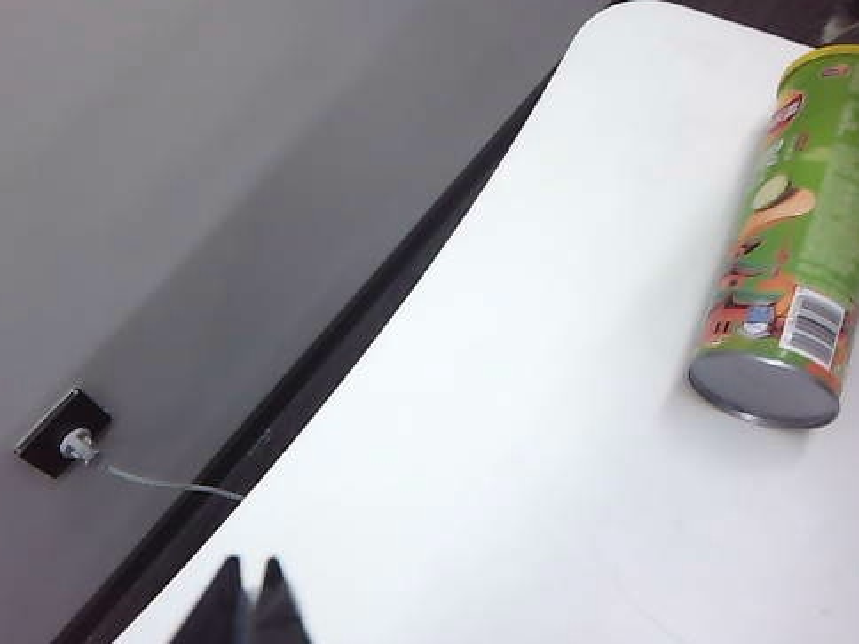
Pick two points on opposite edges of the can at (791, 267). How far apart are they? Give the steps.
Actual size ≈ 21.6 cm
Opposite edges: (756, 422), (843, 45)
Size in pixels = √((843 - 756)² + (422 - 45)²) = 387 px
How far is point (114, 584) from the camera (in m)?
1.07
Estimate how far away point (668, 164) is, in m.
0.52
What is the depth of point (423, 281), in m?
0.51
